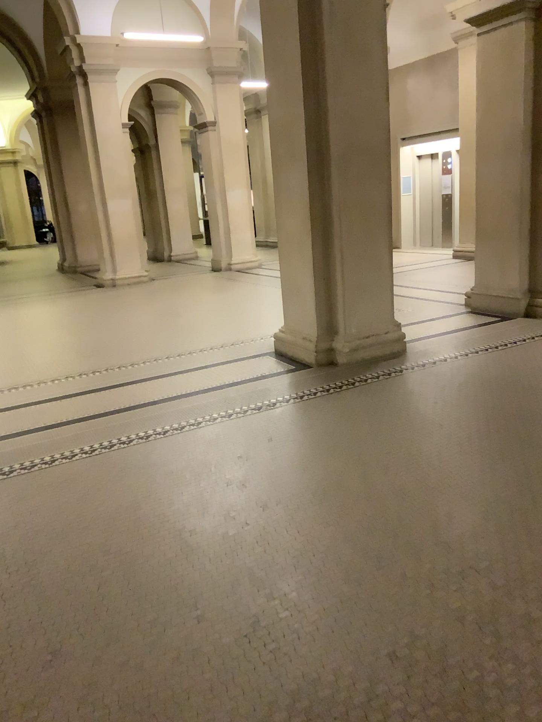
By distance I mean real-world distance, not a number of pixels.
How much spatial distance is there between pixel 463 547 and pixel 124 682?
4.74 feet

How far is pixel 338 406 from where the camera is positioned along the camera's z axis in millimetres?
4355

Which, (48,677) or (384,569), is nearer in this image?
(48,677)

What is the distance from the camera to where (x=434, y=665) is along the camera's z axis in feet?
6.35

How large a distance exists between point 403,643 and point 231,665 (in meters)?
0.59

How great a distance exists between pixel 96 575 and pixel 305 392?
2484 millimetres

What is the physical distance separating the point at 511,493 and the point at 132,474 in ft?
6.78

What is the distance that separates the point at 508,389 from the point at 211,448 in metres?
2.17

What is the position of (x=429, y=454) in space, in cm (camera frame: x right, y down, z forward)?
(91, 58, 344)

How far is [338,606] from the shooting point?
2.25 meters

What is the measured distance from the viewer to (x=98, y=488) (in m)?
3.37

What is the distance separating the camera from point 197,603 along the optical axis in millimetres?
2334

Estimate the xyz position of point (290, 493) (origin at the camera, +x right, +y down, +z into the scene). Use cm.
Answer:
(11, 73, 313)

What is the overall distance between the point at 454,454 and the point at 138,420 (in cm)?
225

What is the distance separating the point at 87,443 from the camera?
13.2ft

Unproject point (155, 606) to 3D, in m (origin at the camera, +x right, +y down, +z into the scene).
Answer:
(-0.45, 0.99, 2.34)

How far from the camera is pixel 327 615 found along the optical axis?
7.25 ft

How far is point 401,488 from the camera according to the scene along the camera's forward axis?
10.1ft

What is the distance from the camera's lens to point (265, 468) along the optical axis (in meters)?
3.45
